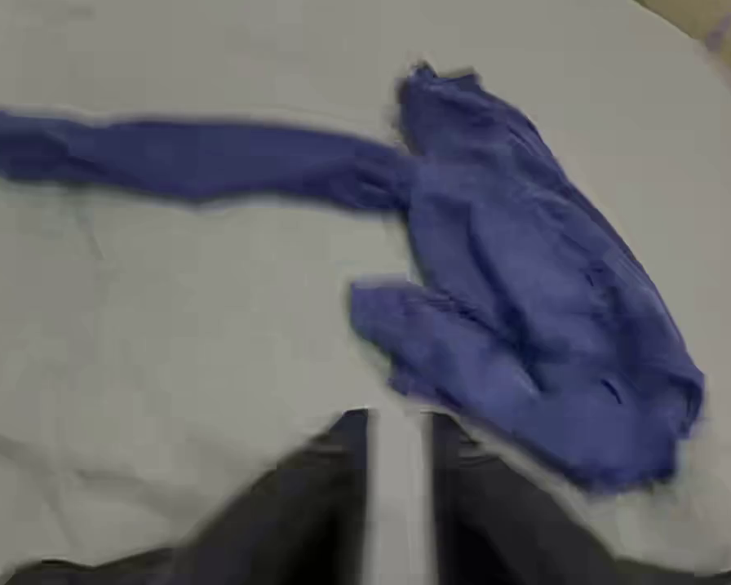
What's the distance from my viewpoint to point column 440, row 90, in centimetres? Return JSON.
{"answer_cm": 34.1}
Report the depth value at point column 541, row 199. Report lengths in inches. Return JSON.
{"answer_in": 12.4}
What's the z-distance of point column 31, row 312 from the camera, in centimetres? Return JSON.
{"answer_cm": 21.5}
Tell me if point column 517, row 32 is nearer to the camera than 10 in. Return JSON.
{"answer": false}
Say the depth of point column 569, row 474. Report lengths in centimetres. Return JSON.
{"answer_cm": 25.5}
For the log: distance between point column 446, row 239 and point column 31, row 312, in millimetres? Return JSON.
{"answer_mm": 257}
